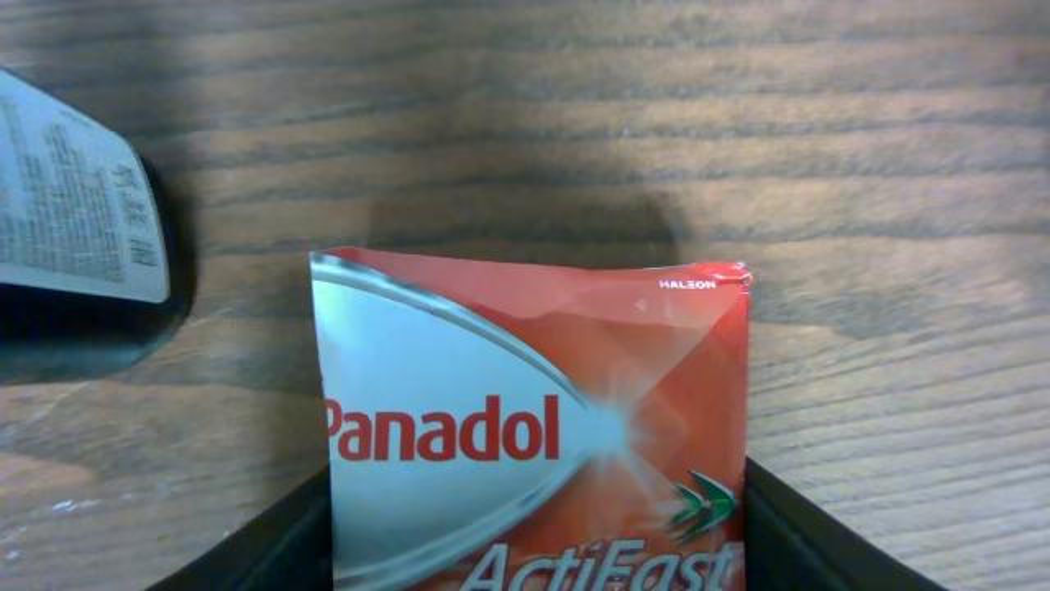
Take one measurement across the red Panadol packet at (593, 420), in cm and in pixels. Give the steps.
True span: about 5.9 cm
Endpoints: (328, 418), (743, 422)
Span in pixels = sqrt((743 - 328)^2 + (422 - 418)^2) = 415 px
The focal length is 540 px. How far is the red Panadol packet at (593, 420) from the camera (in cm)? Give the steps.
Depth = focal length * true span / span in pixels = 540 * 5.9 / 415 = 7.7 cm
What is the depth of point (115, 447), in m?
0.108
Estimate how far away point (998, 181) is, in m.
0.123
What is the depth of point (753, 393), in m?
0.115
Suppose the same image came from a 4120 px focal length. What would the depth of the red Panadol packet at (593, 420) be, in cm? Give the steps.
Depth = focal length * true span / span in pixels = 4120 * 5.9 / 415 = 58.6 cm
